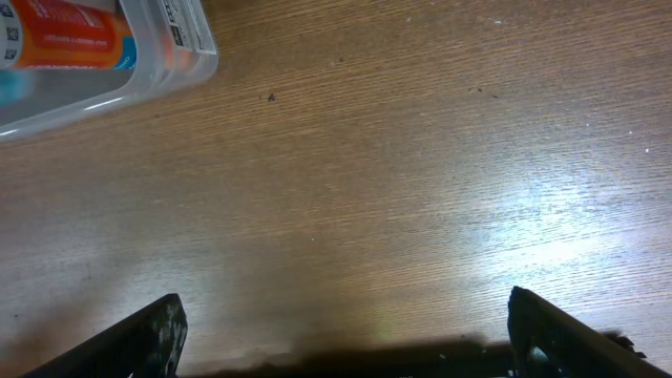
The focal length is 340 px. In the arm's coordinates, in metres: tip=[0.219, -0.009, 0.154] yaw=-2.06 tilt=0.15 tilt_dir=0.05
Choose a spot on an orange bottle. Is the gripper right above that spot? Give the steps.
Orange bottle: at (59, 35)
Where the gripper would land: (351, 169)
Error right in the picture ≈ -0.110 m
Error up in the picture ≈ 0.079 m
Picture right, in the arm's axes = (cos(yaw), sin(yaw)) = (cos(-2.06), sin(-2.06)) = (-0.470, -0.883)
Picture up, in the arm's axes = (-sin(yaw), cos(yaw)) = (0.883, -0.470)
Move = error right * picture right + error up * picture up = -0.110 * (-0.470, -0.883) + 0.079 * (0.883, -0.470) = (0.121, 0.060) m
New position = tip + move = (0.219, -0.009) + (0.121, 0.060) = (0.340, 0.051) m
Length of the move = sqrt(0.121^2 + 0.060^2) = 0.135 m
Lined up (within 0.02 m)? 0.135 >= 0.02, so no
